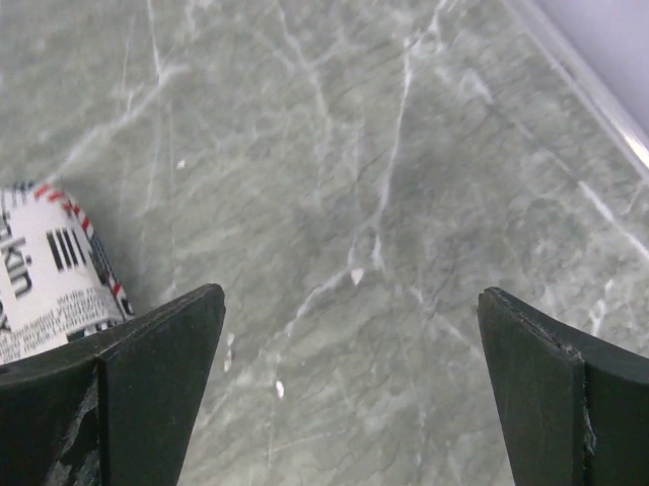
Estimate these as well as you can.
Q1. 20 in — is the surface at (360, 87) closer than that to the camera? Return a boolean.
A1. true

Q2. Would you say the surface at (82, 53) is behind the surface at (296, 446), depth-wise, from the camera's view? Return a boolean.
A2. true

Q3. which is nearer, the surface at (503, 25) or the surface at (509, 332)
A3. In the comparison between the surface at (503, 25) and the surface at (509, 332), the closer to the camera is the surface at (509, 332).

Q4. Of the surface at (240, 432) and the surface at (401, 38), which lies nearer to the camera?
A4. Between the surface at (240, 432) and the surface at (401, 38), the one closer to the camera is the surface at (240, 432).

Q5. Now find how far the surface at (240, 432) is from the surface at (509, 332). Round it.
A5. The vector from the surface at (509, 332) to the surface at (240, 432) has a length of 7 in.

